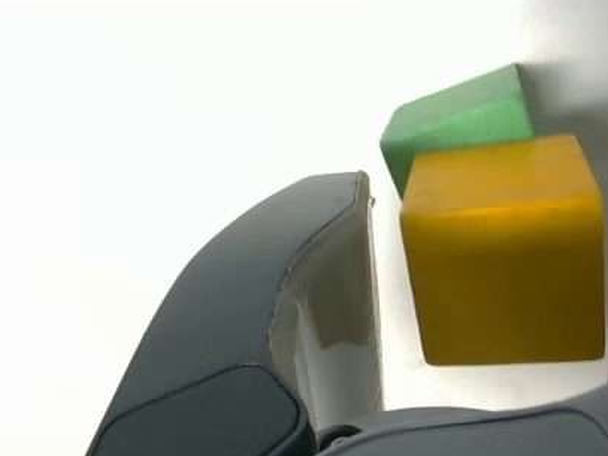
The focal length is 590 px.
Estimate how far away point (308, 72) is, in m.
0.19
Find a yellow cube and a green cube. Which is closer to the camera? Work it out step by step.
Yellow cube: at (502, 256), depth ≈ 11.6 cm
Green cube: at (462, 127), depth ≈ 15.1 cm
Compare the depths: 11.6 < 15.1
Answer: yellow cube
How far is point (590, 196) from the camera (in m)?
0.11
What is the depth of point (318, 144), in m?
0.20
